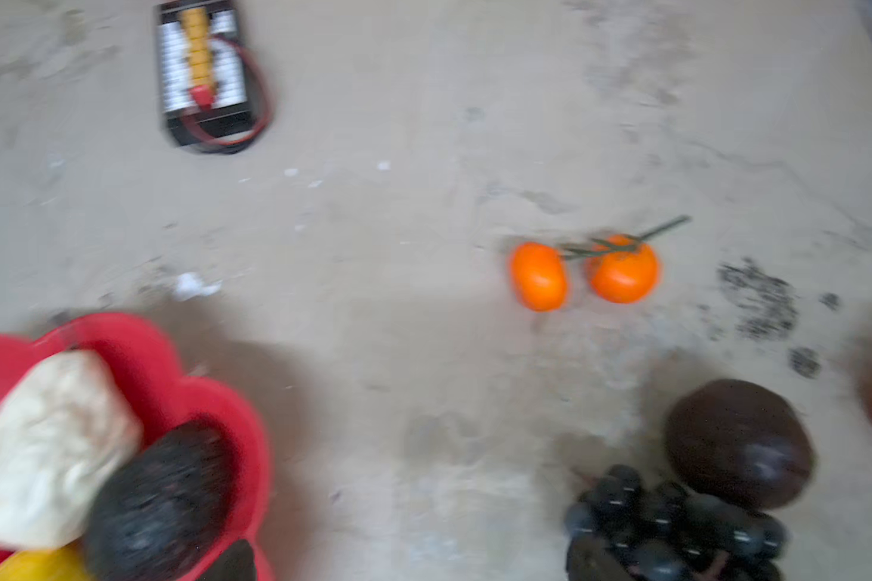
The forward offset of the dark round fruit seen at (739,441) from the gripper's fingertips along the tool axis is 83 mm.
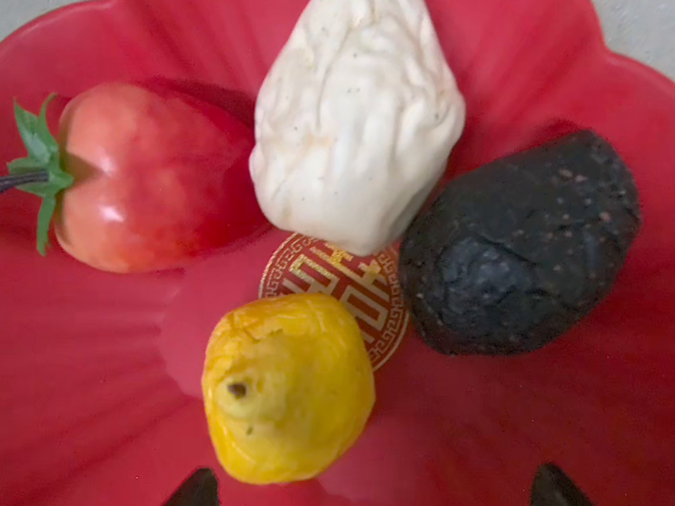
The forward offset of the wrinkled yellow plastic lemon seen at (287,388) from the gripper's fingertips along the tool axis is 33 mm.
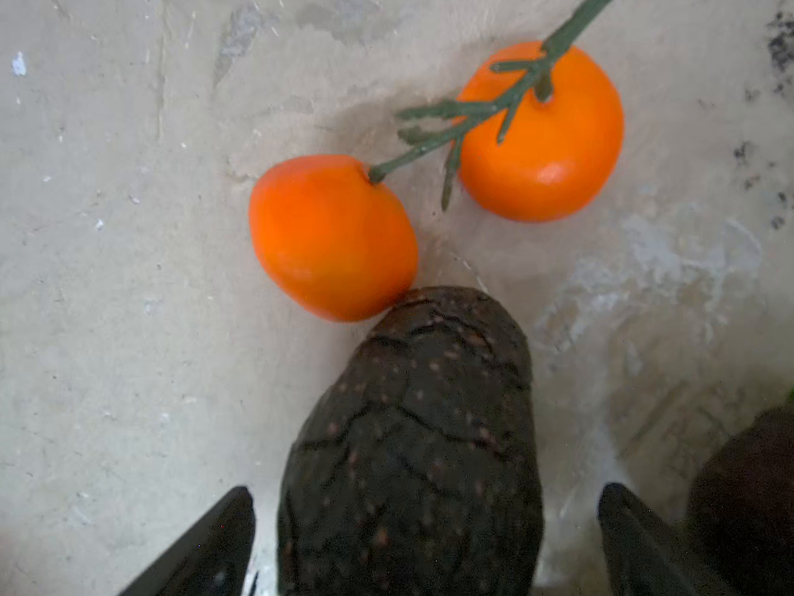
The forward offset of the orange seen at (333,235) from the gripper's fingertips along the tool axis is 21 mm.
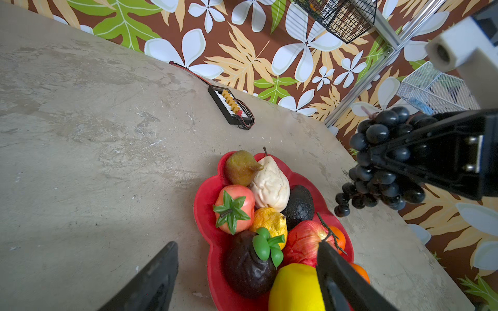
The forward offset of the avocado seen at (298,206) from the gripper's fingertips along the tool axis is 154 mm.
